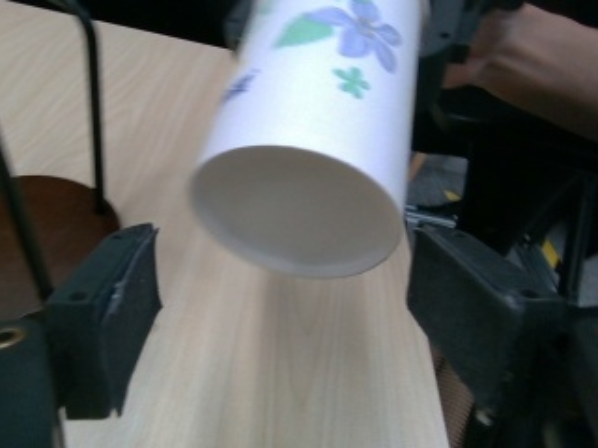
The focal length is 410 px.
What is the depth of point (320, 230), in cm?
10.5
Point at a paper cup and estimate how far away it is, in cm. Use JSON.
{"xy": [298, 189], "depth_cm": 9.6}
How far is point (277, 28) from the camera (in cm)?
10.5
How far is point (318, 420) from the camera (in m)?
0.185
